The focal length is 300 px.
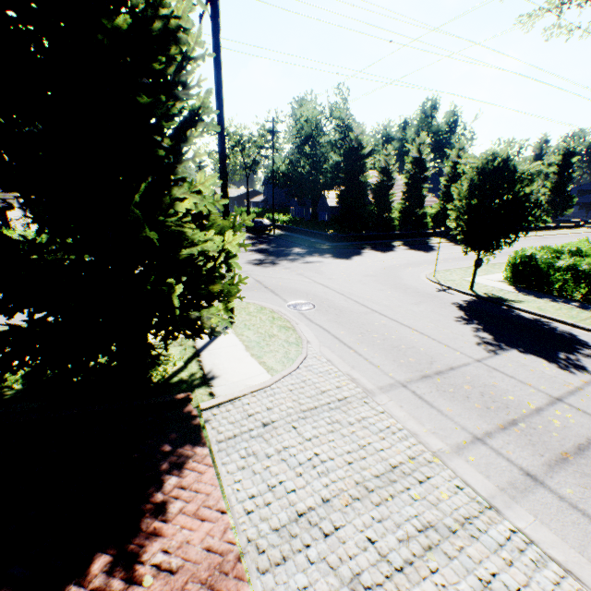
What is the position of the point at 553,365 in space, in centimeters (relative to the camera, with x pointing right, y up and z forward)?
(681, -184, 780)

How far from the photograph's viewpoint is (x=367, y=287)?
1441 centimetres

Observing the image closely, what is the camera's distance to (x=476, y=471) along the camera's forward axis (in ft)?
15.3

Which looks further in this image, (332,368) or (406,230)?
(406,230)

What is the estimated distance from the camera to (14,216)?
21.3 meters

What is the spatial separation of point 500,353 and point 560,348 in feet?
6.80

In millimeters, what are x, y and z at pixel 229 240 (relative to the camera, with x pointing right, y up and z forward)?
(-1189, 989, 5320)

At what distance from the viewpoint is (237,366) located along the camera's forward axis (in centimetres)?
735

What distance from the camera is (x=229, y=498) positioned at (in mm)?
4195

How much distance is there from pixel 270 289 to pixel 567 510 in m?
11.4

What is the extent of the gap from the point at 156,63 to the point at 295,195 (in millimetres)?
29326

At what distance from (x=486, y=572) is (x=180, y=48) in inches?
345

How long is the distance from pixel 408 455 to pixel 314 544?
6.98ft

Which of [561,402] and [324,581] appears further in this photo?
[561,402]

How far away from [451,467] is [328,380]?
287cm

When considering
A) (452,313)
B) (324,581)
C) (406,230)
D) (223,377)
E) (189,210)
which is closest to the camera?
(324,581)

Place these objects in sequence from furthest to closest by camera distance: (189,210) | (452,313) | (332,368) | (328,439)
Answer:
(452,313), (332,368), (189,210), (328,439)

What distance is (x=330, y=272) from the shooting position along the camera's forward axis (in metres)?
17.2

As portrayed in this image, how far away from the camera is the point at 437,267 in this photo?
19.3 meters

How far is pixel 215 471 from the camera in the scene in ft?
15.5

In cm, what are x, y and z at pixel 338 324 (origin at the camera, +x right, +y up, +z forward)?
(147, -99, 1010)

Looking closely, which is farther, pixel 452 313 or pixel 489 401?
pixel 452 313

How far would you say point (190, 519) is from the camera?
3854mm
